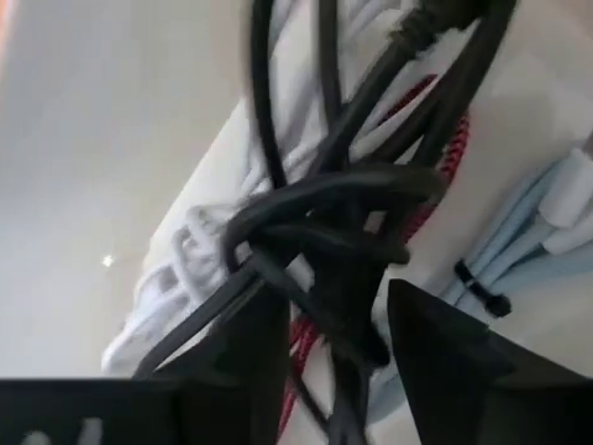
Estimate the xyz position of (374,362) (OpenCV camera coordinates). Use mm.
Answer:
(19, 34, 96)

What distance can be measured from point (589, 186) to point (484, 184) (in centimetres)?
2.7

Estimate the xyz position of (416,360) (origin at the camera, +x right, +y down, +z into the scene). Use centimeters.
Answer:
(2.6, 2.9, 8.4)

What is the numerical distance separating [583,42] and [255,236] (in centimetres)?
10.1

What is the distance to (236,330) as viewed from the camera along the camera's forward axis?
0.238 ft

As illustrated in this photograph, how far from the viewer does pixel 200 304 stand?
0.12 m

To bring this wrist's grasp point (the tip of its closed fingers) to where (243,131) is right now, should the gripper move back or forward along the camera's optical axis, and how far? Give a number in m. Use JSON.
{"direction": "forward", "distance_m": 0.035}

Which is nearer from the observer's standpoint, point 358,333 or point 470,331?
point 470,331

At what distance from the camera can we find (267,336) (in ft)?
0.23

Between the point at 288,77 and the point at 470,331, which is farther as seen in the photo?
the point at 288,77

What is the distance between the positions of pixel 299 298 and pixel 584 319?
0.296 feet

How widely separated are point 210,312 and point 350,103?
2.64 inches

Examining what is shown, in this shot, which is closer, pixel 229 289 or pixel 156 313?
pixel 229 289

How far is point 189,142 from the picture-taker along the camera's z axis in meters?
0.16

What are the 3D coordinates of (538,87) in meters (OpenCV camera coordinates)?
(0.067, -0.038, 0.110)

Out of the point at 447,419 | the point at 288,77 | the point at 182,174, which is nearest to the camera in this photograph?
the point at 447,419

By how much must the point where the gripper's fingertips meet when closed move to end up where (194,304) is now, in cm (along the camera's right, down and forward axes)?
(-4.4, 0.6, 1.5)

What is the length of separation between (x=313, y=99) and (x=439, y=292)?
0.242 ft

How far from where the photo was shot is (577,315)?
118 millimetres

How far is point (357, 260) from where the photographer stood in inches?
3.45

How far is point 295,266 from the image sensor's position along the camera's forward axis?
0.314ft

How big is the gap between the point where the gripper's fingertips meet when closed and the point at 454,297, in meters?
0.04

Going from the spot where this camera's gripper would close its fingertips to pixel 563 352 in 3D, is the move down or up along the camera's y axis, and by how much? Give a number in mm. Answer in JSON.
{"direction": "down", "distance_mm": 21}

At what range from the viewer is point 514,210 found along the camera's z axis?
0.11 meters

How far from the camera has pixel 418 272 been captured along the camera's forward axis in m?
0.13

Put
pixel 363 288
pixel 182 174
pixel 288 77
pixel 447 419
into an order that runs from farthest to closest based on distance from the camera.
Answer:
pixel 182 174, pixel 288 77, pixel 363 288, pixel 447 419

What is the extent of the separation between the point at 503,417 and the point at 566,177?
0.07m
